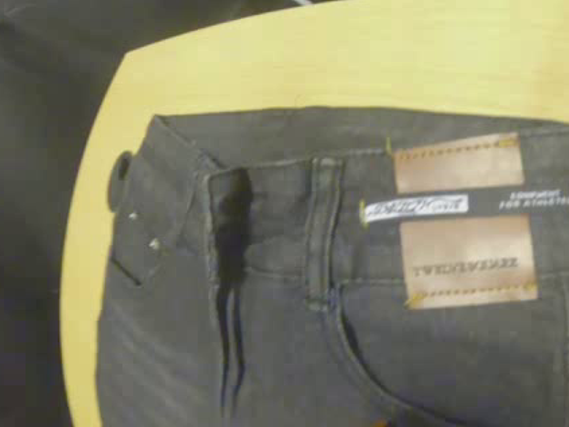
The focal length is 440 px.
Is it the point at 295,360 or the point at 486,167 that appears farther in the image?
the point at 295,360

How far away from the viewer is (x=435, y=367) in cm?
14.7

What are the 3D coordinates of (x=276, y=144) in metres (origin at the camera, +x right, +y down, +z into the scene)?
(-0.006, -0.040, 0.230)

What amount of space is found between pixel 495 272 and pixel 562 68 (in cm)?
9.9

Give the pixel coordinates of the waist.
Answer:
(390, 144)

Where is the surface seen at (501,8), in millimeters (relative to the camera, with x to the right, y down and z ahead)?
(85, -111, 162)

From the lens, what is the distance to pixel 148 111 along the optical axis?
37.0cm

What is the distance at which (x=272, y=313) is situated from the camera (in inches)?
8.09

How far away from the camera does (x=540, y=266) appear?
0.409 feet

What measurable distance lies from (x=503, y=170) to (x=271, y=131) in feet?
0.444

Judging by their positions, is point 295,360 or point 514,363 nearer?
point 514,363

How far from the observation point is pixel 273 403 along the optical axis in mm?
198

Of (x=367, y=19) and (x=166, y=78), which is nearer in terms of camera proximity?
(x=367, y=19)

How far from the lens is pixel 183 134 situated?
293mm

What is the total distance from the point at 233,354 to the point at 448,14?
0.717 feet

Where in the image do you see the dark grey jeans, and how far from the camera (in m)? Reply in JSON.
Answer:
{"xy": [390, 325], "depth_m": 0.160}

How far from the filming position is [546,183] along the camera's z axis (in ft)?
0.416

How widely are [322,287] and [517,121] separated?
0.109m

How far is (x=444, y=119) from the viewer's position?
6.48 inches
